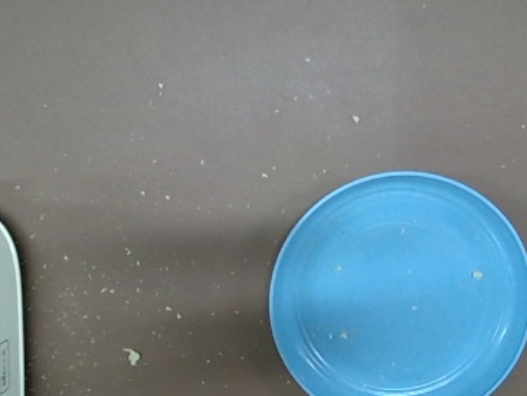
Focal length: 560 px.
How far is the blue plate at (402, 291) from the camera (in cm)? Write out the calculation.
Actual size: about 19.8 cm
Edges: (279, 347), (524, 250)
Apparent size = sqrt((524 - 279)^2 + (347 - 250)^2) = 264 px
Distance = focal length * actual size / apparent size = 560 * 19.8 / 264 = 42.0 cm
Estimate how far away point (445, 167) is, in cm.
43.2
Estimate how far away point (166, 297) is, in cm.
43.6
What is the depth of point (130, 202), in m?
0.427
